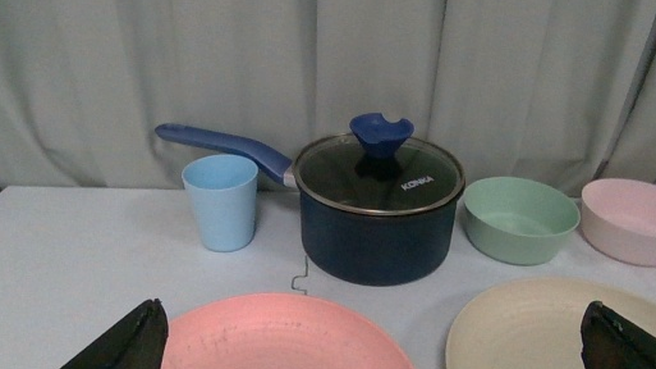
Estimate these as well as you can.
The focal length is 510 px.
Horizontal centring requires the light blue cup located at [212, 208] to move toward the right.
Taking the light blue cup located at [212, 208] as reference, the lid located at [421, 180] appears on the right side in the photo.
